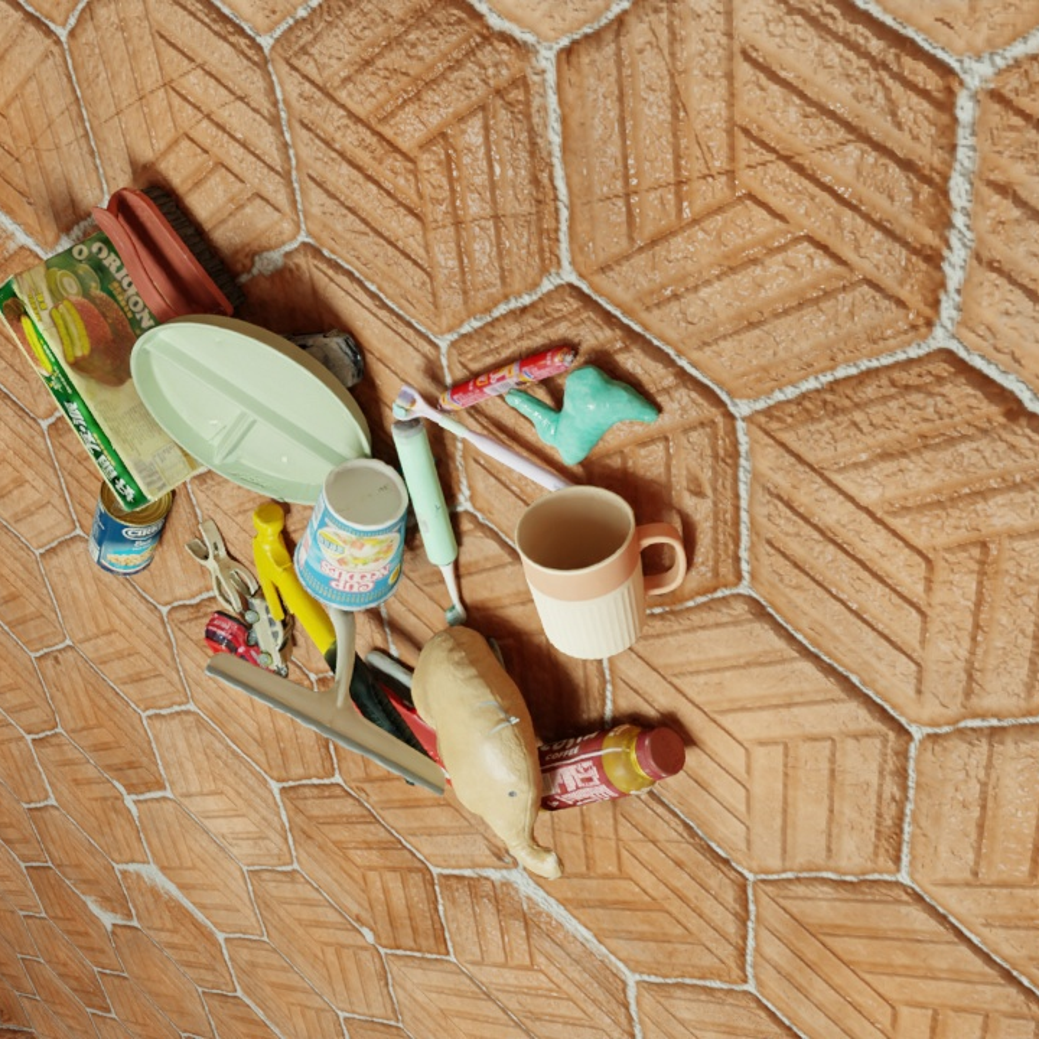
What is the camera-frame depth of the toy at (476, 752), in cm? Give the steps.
Opposite edges: (439, 630), (546, 878)
Physical span across the view ≈ 22.9 cm
Span in the image = √((546 − 439)² + (878 − 630)²) = 270 px
Focal length ≈ 1320 px
Depth = focal length × physical span / span in the image = 1320 × 22.9 / 270 = 112.0 cm
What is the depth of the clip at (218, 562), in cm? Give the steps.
Opposite edges: (199, 520), (254, 596)
Physical span across the view ≈ 9.8 cm
Span in the image = √((254 − 199)² + (596 − 520)²) = 94 px
Depth = focal length × physical span / span in the image = 1320 × 9.8 / 94 = 137.6 cm
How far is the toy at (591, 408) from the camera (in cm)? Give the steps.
Opposite edges: (505, 395), (659, 415)
Physical span across the view ≈ 11.0 cm
Span in the image = √((659 − 505)² + (415 − 395)²) = 155 px
Depth = focal length × physical span / span in the image = 1320 × 11.0 / 155 = 93.7 cm
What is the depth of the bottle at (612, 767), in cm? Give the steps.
Opposite edges: (543, 780), (684, 745)
Physical span across the view ≈ 12.2 cm
Span in the image = √((684 − 543)² + (780 − 745)²) = 145 px
Depth = focal length × physical span / span in the image = 1320 × 12.2 / 145 = 111.1 cm
